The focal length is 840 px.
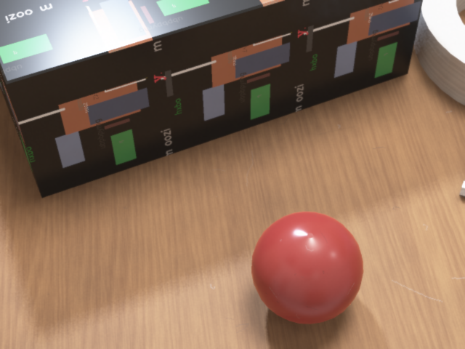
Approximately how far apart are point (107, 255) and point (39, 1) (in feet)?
0.357

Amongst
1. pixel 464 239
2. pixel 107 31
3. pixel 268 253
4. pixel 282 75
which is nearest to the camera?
pixel 268 253

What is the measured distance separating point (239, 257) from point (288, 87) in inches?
3.37

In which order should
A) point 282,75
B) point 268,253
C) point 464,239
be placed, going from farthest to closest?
1. point 282,75
2. point 464,239
3. point 268,253

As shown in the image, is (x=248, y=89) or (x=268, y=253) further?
(x=248, y=89)

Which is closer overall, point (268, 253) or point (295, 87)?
point (268, 253)

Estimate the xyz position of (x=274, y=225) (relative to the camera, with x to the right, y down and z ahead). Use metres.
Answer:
(0.016, 0.019, 0.320)

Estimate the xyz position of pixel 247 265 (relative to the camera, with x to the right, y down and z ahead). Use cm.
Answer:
(0.6, 3.8, 35.0)

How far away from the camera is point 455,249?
0.354 m

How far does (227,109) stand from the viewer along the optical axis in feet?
1.248

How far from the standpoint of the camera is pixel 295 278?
0.303 metres

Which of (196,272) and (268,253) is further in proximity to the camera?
(196,272)

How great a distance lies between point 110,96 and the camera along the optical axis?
0.344 meters

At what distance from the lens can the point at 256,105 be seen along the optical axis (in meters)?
0.387

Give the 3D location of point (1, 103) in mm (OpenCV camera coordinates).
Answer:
(-112, -34, 410)

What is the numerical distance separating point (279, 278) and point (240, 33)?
0.106 metres

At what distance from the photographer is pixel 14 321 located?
335 millimetres

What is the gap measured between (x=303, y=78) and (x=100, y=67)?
101mm

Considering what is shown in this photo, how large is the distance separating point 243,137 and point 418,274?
10.4cm

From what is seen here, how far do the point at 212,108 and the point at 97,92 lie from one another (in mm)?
58

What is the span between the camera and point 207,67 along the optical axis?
356mm

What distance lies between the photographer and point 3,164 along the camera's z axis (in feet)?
1.266

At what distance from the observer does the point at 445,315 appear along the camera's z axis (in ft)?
1.097
